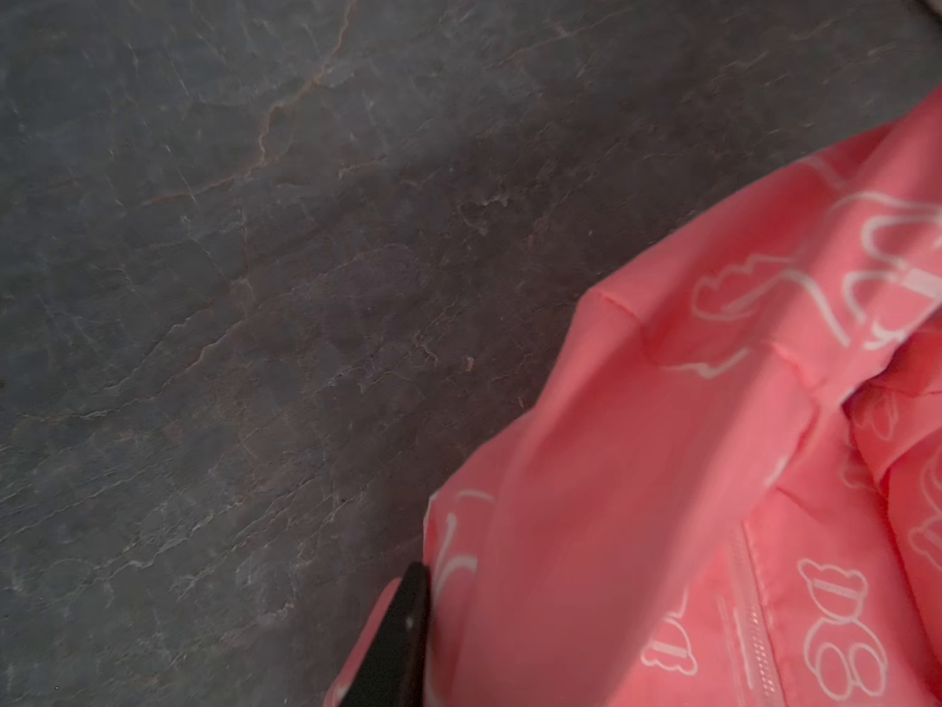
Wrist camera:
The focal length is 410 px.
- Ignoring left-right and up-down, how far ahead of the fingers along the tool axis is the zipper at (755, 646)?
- 5.6 cm.
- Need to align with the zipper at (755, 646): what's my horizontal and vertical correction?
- Right by 14.5 cm / down by 12.0 cm.
